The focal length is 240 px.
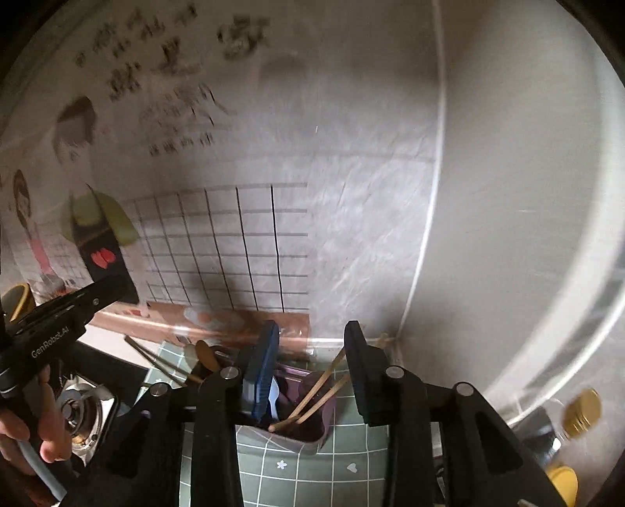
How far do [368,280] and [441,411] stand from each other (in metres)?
0.257

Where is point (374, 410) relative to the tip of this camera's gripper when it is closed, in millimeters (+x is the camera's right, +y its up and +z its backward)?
(20, -11, 63)

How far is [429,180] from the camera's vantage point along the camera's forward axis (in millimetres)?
235

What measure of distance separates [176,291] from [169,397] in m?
0.340

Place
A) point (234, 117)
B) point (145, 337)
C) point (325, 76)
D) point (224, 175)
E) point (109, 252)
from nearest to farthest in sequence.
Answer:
point (325, 76)
point (234, 117)
point (224, 175)
point (109, 252)
point (145, 337)

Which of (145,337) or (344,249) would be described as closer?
(344,249)

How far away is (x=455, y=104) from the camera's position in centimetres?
16.2

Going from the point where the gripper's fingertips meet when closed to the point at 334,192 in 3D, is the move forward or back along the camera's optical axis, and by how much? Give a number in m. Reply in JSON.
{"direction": "forward", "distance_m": 0.124}

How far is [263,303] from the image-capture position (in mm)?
353

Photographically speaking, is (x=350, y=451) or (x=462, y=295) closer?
(x=462, y=295)

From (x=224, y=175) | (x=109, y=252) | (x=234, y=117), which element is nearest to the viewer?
(x=234, y=117)

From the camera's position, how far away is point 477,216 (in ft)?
0.530

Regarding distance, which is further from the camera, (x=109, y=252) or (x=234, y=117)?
(x=109, y=252)

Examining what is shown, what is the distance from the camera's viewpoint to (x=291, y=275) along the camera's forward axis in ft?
1.051

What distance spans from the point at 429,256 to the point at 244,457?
0.381 metres

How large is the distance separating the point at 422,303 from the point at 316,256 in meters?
0.152

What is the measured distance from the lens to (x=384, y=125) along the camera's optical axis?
20.7cm

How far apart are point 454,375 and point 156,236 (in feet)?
1.337

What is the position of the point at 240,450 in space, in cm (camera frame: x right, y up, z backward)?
(-10.5, -27.7, -26.8)

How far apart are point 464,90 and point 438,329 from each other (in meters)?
0.247

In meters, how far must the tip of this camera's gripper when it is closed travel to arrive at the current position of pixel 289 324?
0.253

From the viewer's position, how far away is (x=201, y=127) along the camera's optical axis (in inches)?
8.40

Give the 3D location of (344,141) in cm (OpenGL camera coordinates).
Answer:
(3.4, 12.6, -22.1)

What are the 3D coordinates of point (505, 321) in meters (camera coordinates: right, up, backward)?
(0.133, -0.039, -0.121)

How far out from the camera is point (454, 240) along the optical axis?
0.673 ft

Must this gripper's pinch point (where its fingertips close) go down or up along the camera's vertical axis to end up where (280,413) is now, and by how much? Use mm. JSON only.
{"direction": "down", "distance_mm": 161}

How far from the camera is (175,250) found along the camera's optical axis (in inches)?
12.11
